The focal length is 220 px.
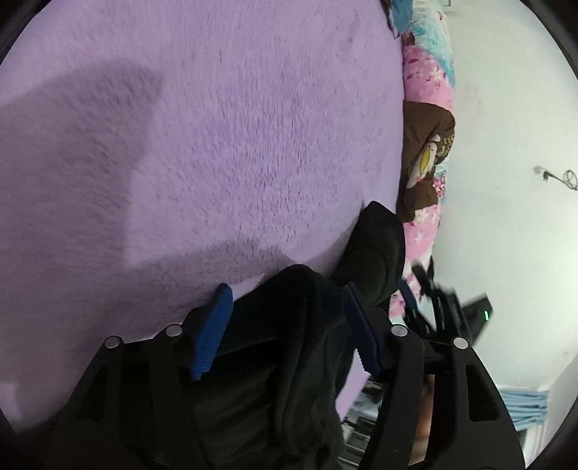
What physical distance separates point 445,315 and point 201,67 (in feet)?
1.05

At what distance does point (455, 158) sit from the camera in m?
0.86

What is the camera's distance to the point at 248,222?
0.462 ft

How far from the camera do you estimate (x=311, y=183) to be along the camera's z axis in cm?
19.5

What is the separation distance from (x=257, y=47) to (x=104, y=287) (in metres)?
0.16

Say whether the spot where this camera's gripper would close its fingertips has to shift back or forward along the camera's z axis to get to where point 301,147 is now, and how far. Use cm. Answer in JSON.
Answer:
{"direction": "forward", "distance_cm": 4.1}

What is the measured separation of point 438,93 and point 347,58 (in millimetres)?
590

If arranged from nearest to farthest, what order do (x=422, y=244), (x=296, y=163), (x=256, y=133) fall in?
(x=256, y=133), (x=296, y=163), (x=422, y=244)

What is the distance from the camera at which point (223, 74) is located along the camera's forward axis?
0.315 ft

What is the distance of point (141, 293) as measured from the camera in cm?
8.8

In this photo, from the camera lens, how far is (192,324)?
82mm

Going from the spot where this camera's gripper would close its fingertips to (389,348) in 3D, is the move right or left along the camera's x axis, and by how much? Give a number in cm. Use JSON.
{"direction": "right", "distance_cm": 3.9}

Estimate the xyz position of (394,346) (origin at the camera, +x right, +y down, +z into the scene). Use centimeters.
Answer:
(4.0, 4.1, 6.8)

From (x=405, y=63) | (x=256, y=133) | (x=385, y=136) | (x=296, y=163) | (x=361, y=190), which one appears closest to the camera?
(x=256, y=133)

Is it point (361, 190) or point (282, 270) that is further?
point (361, 190)

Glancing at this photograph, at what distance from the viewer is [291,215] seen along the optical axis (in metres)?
0.18

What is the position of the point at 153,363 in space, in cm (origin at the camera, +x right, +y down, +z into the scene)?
(-4.3, 4.1, 5.4)

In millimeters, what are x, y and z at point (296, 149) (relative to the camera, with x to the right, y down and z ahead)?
(9, -68, 166)

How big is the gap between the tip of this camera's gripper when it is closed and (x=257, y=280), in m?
0.04

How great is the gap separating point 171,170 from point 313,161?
132 mm

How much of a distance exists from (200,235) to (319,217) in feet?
0.44

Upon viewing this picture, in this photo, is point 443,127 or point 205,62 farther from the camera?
point 443,127

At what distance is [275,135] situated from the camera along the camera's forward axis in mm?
143

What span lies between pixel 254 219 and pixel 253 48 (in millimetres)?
116

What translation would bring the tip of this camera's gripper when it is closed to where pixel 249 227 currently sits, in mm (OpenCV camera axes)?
(-23, -41, 12)

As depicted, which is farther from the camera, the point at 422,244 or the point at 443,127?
the point at 422,244

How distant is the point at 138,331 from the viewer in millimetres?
86
